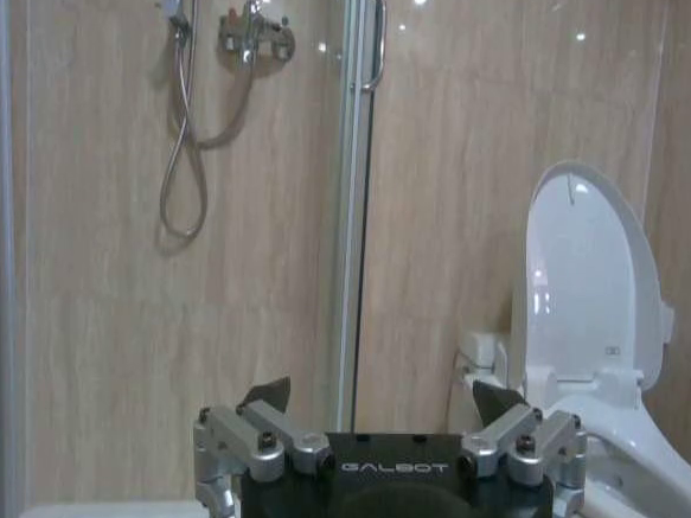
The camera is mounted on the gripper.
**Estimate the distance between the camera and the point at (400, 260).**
118.8 centimeters

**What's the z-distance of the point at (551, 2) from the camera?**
123.6 centimeters

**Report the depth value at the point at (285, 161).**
112.6 centimeters

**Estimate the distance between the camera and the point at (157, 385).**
109.4 centimeters

